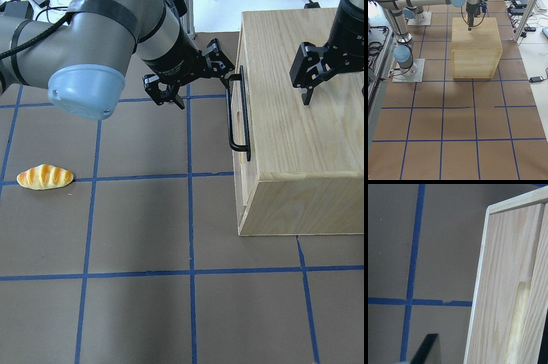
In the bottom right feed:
How far from the tips of my gripper is the cut-out grip near <514, 329>? Give it in inches. Number only. Answer: 5.2
